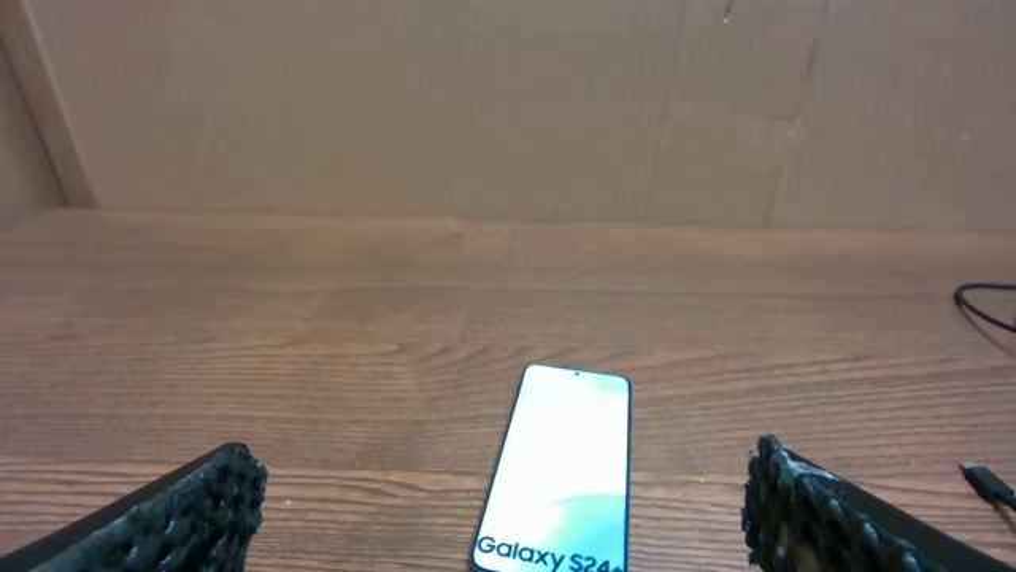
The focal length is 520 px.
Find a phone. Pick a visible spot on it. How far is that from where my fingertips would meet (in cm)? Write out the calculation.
Where the fingertips would meet: pixel (504, 469), depth ~ 9.5 cm
Phone: pixel (551, 529), depth ~ 25.8 cm
Ahead = object depth - fingertip depth = 25.8 - 9.5 = 16.3 cm
Right of the fingertips ~ 2.2 cm
Down from the fingertips ~ 8.8 cm
Total distance = sqrt(ahead**2 + right**2 + down**2) = sqrt(16.3**2 + 2.2**2 + 8.8**2) = 18.7 cm
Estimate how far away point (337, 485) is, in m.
0.289
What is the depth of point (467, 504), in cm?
28.1
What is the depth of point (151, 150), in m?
0.588
